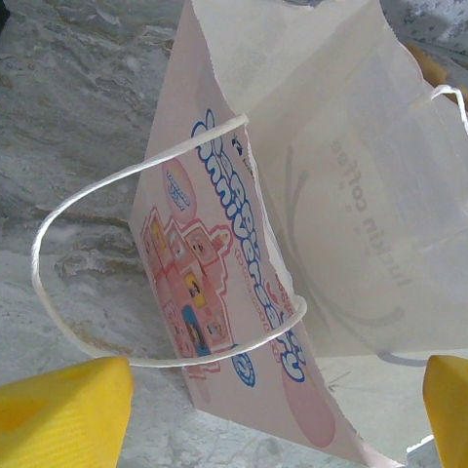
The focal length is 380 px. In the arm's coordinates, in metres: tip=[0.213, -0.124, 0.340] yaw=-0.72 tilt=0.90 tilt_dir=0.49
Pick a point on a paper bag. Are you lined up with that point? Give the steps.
Paper bag: pixel (368, 170)
Where the gripper would land if it went straight down: (142, 383)
Error right in the picture ≈ 0.103 m
Error up in the picture ≈ 0.129 m
Picture right, in the arm's axes = (cos(yaw), sin(yaw)) = (cos(-0.72), sin(-0.72)) = (0.752, -0.659)
Picture up, in the arm's axes = (-sin(yaw), cos(yaw)) = (0.659, 0.752)
Move = error right × picture right + error up × picture up = 0.103 × (0.752, -0.659) + 0.129 × (0.659, 0.752) = (0.162, 0.029) m
Goal = tip + move = (0.213, -0.124) + (0.162, 0.029) = (0.375, -0.095) m
Distance to move = √(0.162² + 0.029²) = 0.165 m
Lined up (within 0.02 m)? 0.165 ≥ 0.02, so no
